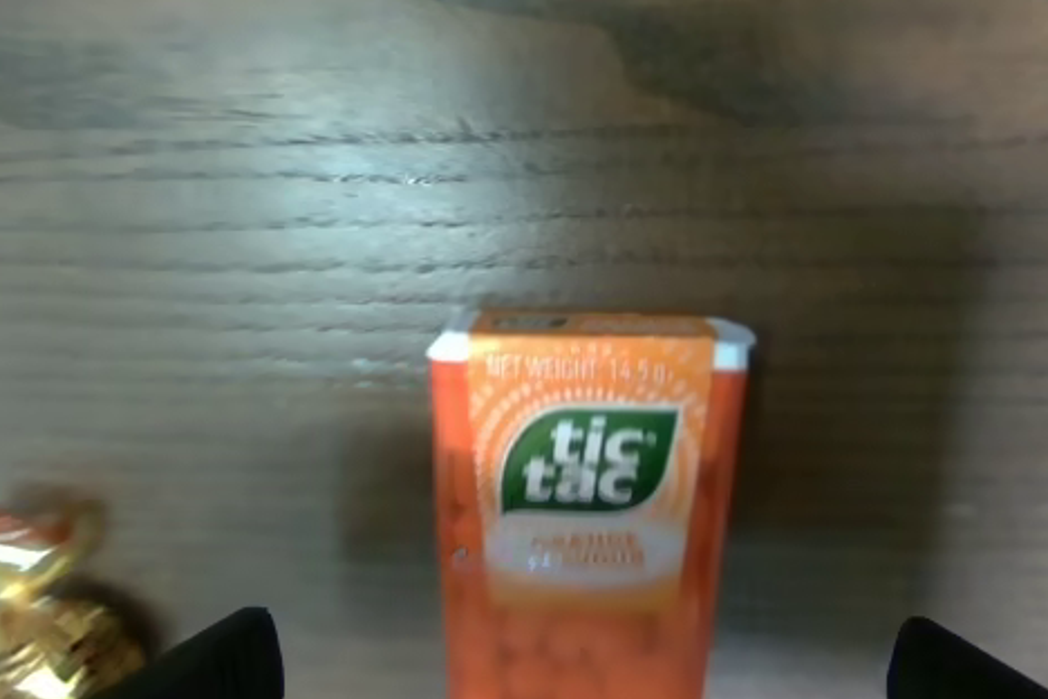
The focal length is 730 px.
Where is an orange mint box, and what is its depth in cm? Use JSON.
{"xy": [587, 402], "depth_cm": 8.7}
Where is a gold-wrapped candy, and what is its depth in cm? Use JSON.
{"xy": [54, 650], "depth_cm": 10.4}
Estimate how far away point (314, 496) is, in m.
0.10
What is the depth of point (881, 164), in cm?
8.9
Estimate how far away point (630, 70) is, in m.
0.09
